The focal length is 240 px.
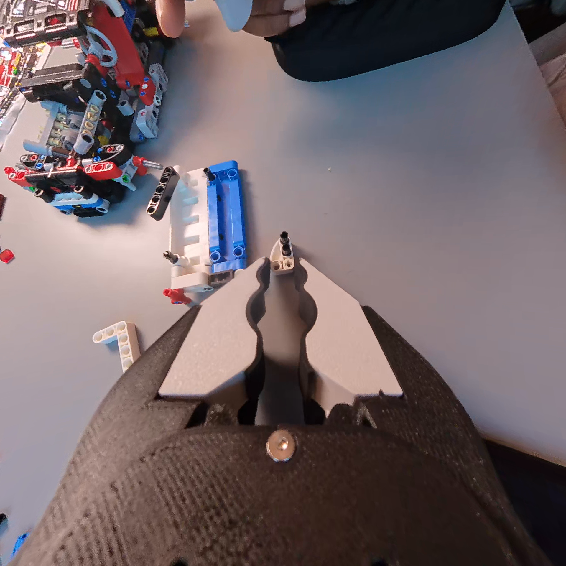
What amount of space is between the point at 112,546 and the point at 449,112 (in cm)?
26.2

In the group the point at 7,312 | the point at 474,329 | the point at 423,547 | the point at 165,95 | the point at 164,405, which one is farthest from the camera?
the point at 165,95

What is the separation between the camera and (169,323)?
157 mm

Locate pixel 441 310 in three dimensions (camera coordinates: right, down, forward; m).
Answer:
(0.091, 0.016, 0.136)

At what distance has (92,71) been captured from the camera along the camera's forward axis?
6.50 inches

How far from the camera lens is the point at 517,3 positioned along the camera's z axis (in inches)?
7.90

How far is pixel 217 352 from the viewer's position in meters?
0.08

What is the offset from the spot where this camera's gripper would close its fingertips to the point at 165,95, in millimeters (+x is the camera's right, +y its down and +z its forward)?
(-109, -160, 69)

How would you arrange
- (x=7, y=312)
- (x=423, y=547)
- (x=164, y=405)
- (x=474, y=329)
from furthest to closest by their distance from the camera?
(x=7, y=312) → (x=474, y=329) → (x=164, y=405) → (x=423, y=547)

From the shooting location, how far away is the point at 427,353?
13.1 cm

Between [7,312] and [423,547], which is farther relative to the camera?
[7,312]

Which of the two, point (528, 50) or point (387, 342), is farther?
point (528, 50)

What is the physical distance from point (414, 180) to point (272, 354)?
14.9cm

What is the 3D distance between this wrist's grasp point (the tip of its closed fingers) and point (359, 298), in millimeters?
53

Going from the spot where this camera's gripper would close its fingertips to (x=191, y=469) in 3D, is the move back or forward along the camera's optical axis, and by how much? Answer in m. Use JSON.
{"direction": "back", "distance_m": 0.106}

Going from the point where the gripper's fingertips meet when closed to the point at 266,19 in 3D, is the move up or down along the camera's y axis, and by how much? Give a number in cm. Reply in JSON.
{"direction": "up", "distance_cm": 16.9}

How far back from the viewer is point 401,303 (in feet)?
0.46

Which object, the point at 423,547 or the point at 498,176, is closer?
the point at 423,547

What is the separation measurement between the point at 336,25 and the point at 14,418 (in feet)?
1.18

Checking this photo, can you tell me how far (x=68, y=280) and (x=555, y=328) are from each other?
309 mm

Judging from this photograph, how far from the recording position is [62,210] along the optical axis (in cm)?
18.6

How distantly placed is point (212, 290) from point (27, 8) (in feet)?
0.75

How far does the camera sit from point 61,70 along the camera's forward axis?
0.542 ft

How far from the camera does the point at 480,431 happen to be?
11.8cm

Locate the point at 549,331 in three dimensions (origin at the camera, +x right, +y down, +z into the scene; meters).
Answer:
(0.141, 0.026, 0.126)

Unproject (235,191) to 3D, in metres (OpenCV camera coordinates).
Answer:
(-0.034, -0.065, 0.170)

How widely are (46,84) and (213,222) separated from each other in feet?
0.49
